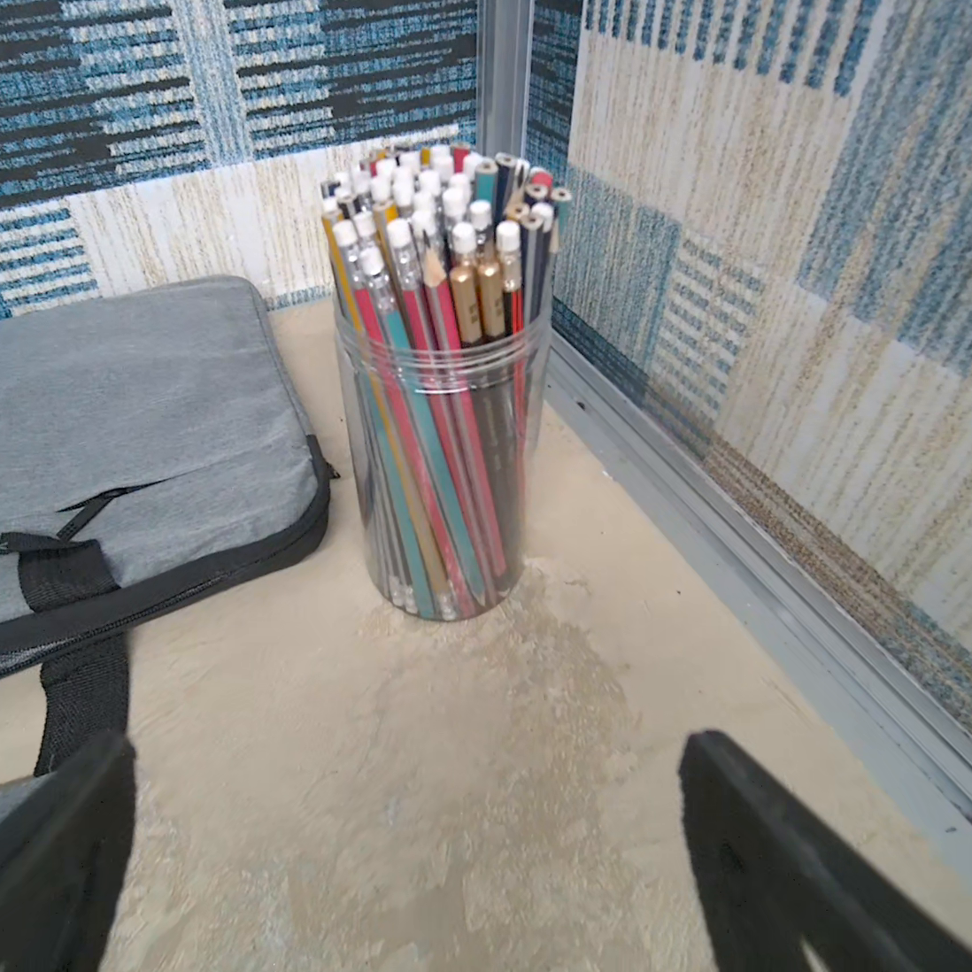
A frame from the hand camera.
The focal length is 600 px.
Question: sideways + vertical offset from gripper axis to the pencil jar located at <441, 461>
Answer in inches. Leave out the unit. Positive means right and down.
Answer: (0.4, 1.0)

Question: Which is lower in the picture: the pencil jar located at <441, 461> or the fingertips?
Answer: the fingertips

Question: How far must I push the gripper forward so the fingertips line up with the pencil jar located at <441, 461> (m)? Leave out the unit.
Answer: 0.143

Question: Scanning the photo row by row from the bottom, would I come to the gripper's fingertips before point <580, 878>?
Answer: no

